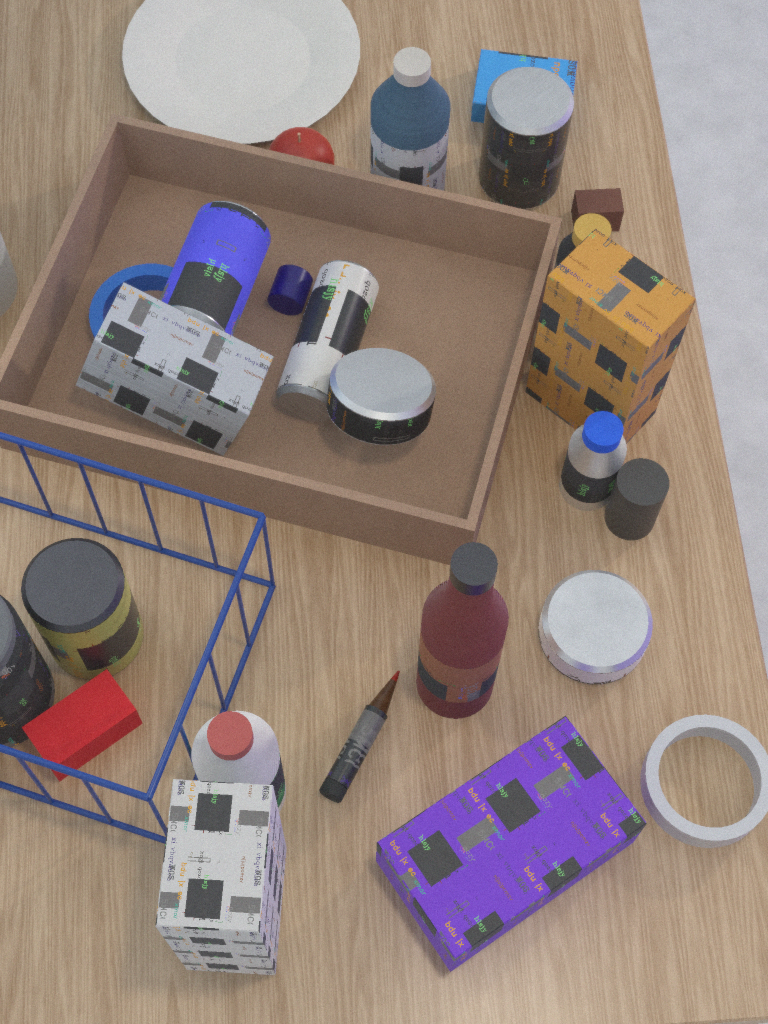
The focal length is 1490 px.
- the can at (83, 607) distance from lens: 42 in
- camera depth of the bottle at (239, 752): 38 in
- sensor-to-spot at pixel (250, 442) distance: 49 in
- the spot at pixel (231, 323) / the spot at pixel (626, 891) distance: 21 in
